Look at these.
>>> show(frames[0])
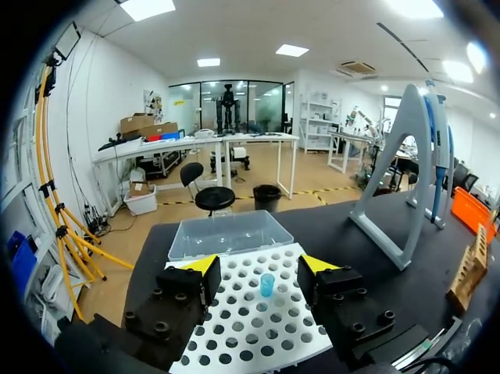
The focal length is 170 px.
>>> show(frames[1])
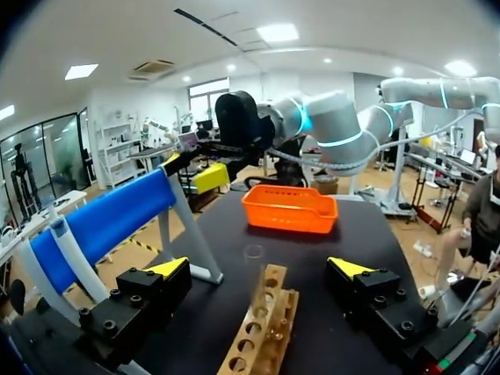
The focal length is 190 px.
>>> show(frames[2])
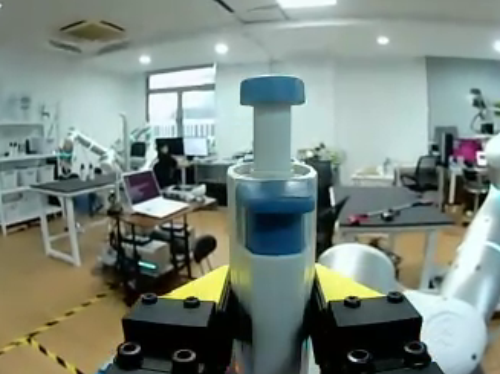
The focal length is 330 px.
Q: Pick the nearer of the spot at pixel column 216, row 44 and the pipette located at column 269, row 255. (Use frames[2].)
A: the pipette located at column 269, row 255
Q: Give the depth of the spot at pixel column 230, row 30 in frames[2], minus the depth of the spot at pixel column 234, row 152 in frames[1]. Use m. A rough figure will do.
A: 3.4 m
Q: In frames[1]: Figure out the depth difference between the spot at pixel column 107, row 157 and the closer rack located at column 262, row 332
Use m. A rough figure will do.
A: ~3.1 m
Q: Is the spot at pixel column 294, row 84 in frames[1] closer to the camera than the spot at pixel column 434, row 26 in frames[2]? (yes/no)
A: no
